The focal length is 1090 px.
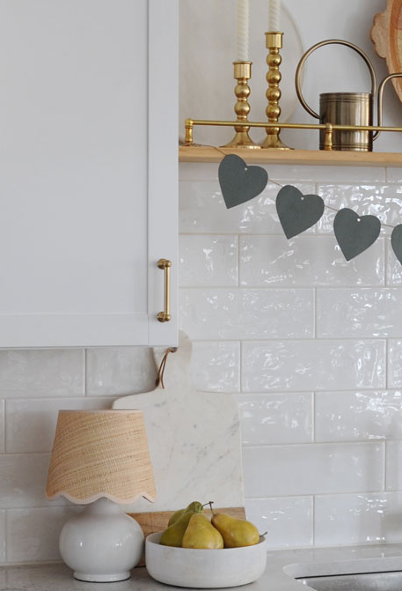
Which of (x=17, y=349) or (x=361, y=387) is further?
(x=361, y=387)

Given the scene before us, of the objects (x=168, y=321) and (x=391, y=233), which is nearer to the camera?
(x=168, y=321)

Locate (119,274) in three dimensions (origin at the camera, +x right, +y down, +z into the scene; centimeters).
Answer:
(-15, -4, 200)

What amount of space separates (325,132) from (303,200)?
16 cm

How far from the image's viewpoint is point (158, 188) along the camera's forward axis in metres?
2.02

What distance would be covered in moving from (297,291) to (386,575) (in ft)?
2.15

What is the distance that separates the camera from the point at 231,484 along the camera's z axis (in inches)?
93.2

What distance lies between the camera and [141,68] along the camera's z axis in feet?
6.55

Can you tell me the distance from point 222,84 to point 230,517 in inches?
36.9

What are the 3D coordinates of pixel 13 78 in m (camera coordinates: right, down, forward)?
(-0.33, -0.38, 1.93)

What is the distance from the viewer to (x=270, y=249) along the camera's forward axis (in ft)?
7.98

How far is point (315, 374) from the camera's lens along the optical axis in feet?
8.09

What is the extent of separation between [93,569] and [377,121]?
115 cm

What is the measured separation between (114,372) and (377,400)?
628mm

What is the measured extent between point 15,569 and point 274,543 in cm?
59

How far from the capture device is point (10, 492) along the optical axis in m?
2.26

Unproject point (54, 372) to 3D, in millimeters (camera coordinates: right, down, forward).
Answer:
(-308, 161, 2289)

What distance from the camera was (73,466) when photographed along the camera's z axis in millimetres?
2094

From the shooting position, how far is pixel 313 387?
2.47 metres

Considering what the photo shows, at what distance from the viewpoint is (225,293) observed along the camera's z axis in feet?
7.88
